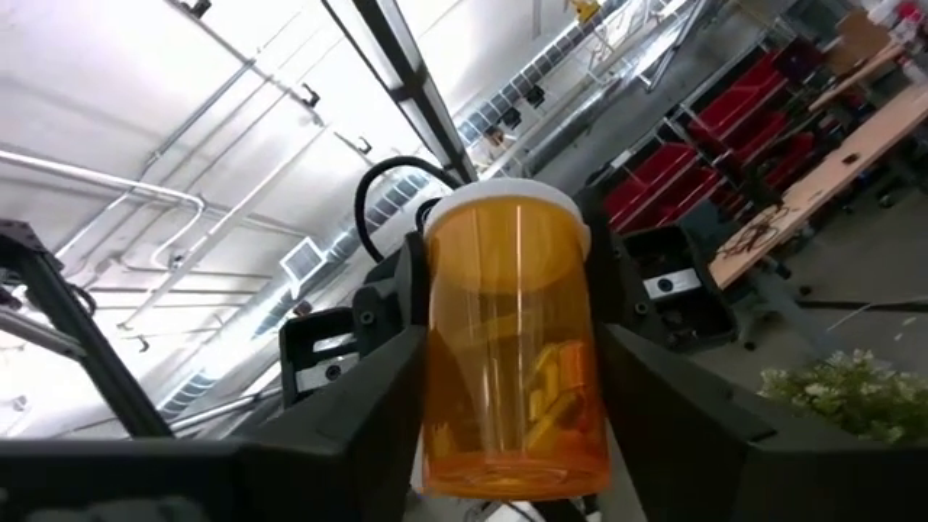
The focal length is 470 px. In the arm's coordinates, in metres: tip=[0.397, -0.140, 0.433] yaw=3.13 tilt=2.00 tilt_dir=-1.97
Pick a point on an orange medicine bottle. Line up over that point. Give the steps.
Orange medicine bottle: pixel (511, 355)
Where the gripper would land: (510, 343)
Offset right in the image ~ -0.003 m
Offset up in the image ~ -0.014 m
Image right, in the arm's axes = (cos(yaw), sin(yaw)) = (cos(3.13), sin(3.13)) = (-1.000, 0.012)
Image up, in the arm's axes = (-sin(yaw), cos(yaw)) = (-0.012, -1.000)
Move = offset right * image right + offset up * image up = -0.003 * (-1.000, 0.012) + (-0.014) * (-0.012, -1.000) = (0.003, 0.014) m
New position = tip + move = (0.397, -0.140) + (0.003, 0.014) = (0.400, -0.126) m
Length of the move = sqrt(0.003**2 + 0.014**2) = 0.014 m
Lined up to begin with (within 0.02 m)? 0.014 < 0.02, so yes
